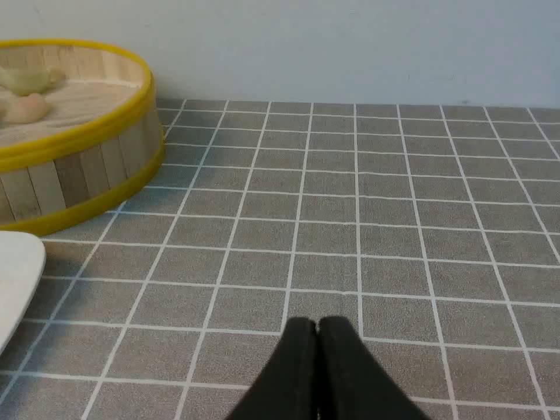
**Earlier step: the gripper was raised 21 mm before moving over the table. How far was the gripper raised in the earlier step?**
21 mm

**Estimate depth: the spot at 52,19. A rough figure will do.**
58 cm

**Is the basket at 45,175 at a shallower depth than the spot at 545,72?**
yes

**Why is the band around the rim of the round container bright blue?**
It's yellow, not blue.

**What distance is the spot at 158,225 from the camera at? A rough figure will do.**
41 cm

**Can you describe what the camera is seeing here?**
A grey tiled surface with pale grid lines fills most of the view, with a plain light wall behind it. On the left is a round, wood-toned container with yellow bands holding a few pale items, and part of a white object sits below it. The dark tips of the gripper reach in from the bottom.

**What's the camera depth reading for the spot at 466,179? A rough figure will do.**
45 cm

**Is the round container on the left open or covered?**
Open at the top.

